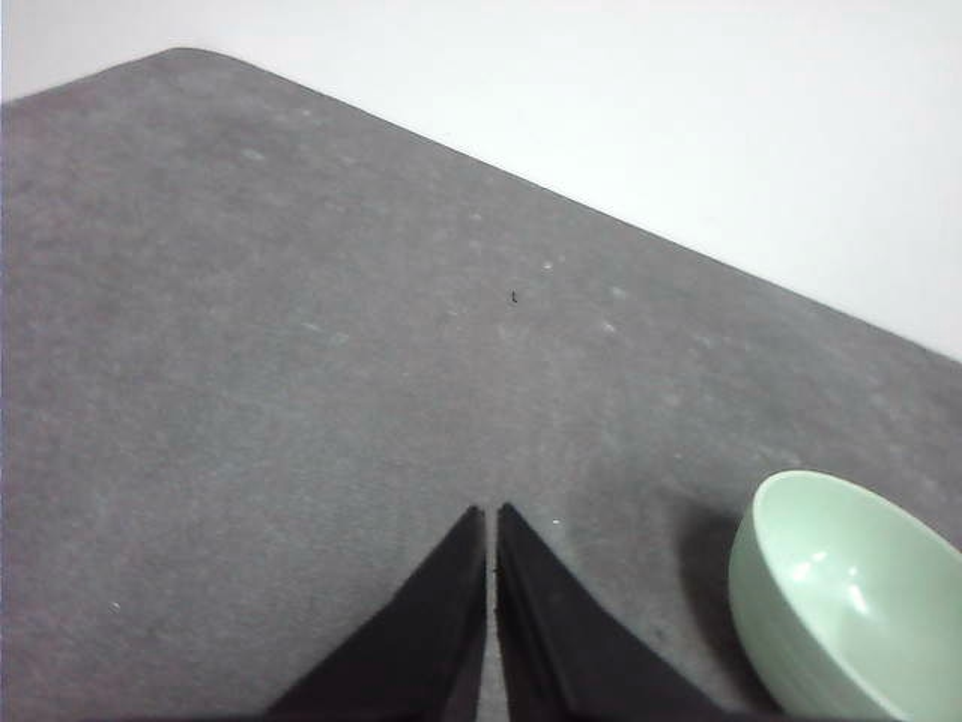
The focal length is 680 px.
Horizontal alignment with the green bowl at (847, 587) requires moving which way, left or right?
Right.
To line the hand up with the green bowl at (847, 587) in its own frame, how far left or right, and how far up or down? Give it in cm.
Right: 16.9 cm / down: 14.6 cm.
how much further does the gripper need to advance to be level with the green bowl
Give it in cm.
16.6 cm.
